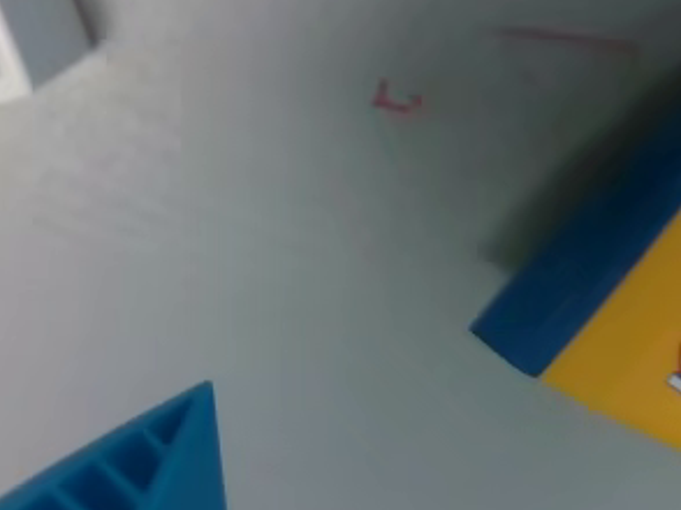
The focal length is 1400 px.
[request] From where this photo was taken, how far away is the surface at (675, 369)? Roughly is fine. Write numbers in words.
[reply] Thirty-three centimetres
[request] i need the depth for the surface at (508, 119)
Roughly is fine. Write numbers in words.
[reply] Thirty-five centimetres
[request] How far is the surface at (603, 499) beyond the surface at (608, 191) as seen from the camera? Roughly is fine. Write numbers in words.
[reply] Six centimetres
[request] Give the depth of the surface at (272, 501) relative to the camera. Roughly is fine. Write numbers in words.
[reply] Forty centimetres
